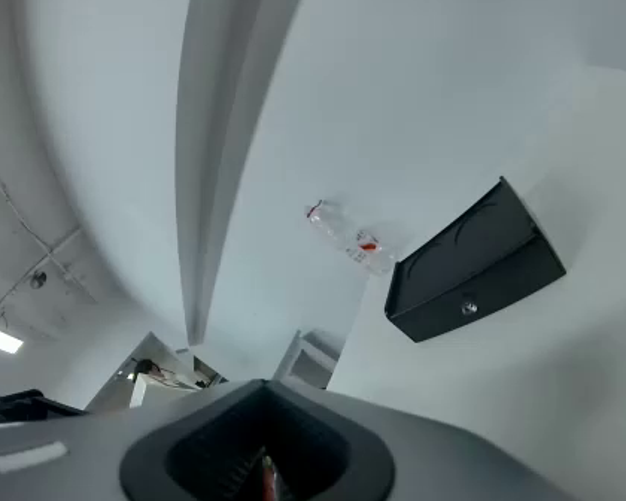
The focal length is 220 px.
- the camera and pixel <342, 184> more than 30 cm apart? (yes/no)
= yes
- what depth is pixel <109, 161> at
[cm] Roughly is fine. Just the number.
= 71
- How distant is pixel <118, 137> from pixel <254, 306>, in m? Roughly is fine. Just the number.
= 1.06
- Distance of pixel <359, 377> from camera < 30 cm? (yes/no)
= no
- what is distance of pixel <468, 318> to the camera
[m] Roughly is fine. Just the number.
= 0.29
